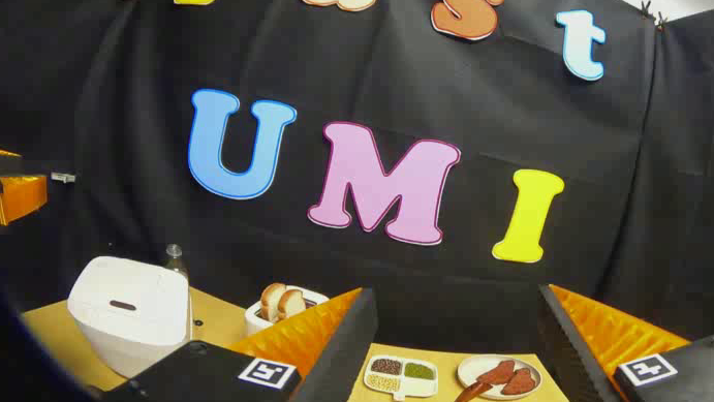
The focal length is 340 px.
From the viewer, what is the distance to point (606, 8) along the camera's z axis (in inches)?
29.55

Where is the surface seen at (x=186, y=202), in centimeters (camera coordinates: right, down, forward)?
(-52.5, 3.1, 90.6)

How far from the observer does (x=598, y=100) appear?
79.4 centimetres

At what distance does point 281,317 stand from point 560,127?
93.0 centimetres

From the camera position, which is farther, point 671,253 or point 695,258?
point 671,253

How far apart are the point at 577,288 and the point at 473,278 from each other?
357 mm

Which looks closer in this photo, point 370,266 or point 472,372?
point 472,372

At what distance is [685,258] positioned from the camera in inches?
21.91

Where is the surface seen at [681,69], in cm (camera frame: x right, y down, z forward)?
(105.8, -45.9, 61.0)

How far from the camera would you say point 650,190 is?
72.7cm

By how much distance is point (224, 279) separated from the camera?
37.77 inches

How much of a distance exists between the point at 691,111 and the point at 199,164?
1.517 metres

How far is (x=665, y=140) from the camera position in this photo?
683 millimetres

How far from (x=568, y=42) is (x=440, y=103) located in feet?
1.697

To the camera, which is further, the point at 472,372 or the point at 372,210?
the point at 372,210

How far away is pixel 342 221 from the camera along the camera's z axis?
903 mm

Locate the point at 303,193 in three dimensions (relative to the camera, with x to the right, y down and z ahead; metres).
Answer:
(-0.149, -0.018, 0.907)

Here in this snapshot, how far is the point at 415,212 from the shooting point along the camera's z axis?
2.864 ft

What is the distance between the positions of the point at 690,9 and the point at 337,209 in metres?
2.013

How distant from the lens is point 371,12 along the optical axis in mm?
827

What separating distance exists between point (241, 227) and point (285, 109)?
401mm
